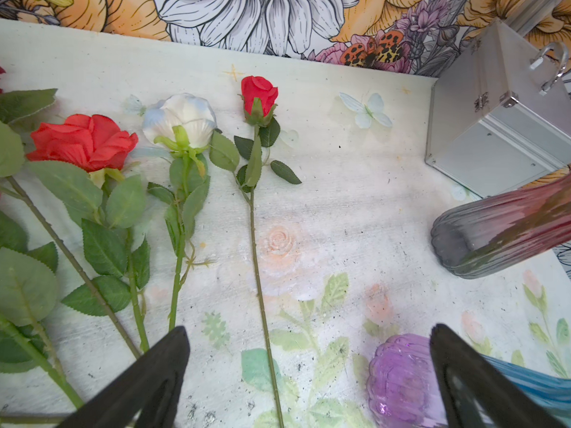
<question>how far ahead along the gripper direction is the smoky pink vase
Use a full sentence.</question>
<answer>The forward offset of the smoky pink vase from the gripper's fingertips along the tool axis is 21.3 cm.</answer>
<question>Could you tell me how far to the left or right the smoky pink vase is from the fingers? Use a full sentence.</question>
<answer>Relative to the jaws, the side-to-side position of the smoky pink vase is 24.0 cm right.</answer>
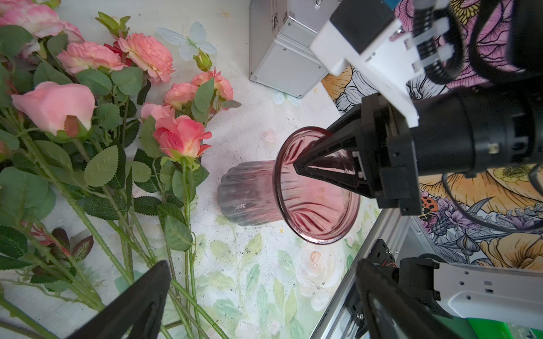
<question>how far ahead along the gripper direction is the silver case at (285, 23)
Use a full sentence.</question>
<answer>The forward offset of the silver case from the gripper's fingertips along the tool axis is 34.5 cm.</answer>
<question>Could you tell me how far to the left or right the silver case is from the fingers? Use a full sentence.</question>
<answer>Relative to the jaws, the side-to-side position of the silver case is 3.5 cm right.</answer>
